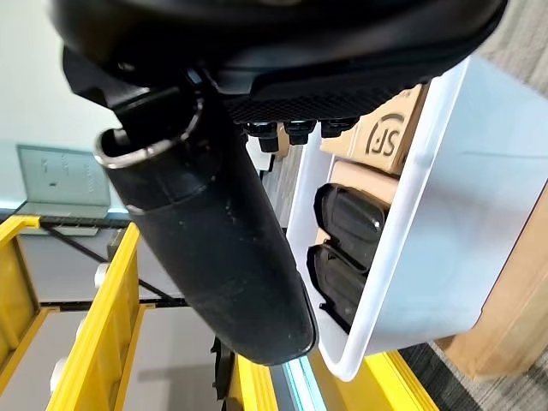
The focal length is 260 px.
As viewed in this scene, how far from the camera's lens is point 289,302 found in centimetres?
8.6

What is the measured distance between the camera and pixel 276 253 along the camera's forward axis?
7.9cm

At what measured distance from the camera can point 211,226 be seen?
65 millimetres

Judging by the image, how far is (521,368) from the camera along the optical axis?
1.671 ft

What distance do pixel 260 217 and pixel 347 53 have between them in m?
0.044

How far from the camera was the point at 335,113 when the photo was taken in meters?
0.074

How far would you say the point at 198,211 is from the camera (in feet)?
0.204

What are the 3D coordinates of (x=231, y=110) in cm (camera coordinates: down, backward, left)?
(-2.7, -6.8, 1.1)

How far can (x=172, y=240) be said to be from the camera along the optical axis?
0.064m

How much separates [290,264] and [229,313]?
2.5 cm

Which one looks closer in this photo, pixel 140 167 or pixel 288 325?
pixel 140 167

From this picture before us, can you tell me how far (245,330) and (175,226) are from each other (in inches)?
1.75

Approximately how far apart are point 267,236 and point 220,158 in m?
0.027

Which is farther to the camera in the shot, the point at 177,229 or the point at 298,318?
the point at 298,318

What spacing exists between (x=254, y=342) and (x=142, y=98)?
0.080m

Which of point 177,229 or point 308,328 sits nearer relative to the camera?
point 177,229

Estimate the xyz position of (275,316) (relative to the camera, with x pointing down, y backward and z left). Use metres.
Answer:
(0.034, -0.084, -0.001)

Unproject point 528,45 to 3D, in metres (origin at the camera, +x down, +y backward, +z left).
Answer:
(-0.396, -0.590, -0.605)

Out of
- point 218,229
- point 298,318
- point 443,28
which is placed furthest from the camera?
point 298,318

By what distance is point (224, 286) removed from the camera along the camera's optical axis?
0.243 feet

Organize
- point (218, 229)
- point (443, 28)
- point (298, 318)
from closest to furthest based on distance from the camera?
1. point (443, 28)
2. point (218, 229)
3. point (298, 318)

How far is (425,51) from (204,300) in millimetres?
80

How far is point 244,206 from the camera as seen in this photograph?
2.71 inches
